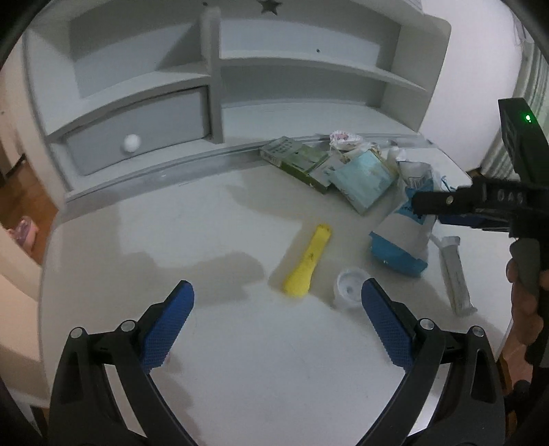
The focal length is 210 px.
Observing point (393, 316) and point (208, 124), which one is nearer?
point (393, 316)

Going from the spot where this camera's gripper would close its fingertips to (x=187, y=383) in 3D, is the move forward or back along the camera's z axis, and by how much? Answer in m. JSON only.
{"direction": "back", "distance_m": 0.023}

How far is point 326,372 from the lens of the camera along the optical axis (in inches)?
4.78

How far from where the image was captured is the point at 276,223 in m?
0.202

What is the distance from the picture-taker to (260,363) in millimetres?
124

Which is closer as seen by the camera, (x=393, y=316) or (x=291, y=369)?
(x=393, y=316)

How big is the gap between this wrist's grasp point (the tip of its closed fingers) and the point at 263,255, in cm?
5.0

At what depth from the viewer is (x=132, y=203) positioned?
202 mm

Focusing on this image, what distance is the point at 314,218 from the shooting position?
0.210m

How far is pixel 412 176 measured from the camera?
0.200 meters

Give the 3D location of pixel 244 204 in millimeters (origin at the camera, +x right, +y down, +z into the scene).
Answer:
(-31, -19, 213)

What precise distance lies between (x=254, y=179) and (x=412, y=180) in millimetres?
184

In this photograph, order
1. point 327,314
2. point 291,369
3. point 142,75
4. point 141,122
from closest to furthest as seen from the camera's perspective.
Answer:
point 291,369
point 327,314
point 141,122
point 142,75

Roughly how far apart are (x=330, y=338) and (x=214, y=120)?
11.05 inches

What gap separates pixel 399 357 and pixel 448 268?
7.63 inches

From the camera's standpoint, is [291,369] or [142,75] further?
[142,75]

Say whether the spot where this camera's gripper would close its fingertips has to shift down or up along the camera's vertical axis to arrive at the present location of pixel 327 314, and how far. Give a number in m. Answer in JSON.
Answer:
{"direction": "down", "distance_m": 0.037}

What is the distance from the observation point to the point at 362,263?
181 millimetres

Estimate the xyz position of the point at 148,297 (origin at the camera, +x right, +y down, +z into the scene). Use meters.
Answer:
(-0.104, 0.061, 0.143)

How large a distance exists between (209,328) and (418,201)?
19.3 cm

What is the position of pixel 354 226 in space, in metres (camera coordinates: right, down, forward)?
(0.083, 0.004, 0.207)

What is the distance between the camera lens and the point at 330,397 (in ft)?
0.357

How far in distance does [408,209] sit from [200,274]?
0.196 metres

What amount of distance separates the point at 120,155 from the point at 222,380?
30.4cm

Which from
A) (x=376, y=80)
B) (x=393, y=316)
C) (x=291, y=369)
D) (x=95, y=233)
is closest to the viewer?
(x=393, y=316)

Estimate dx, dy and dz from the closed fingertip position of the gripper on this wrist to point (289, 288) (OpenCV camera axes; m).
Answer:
(0.011, 0.015, 0.026)

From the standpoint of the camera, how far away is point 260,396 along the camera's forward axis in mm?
108
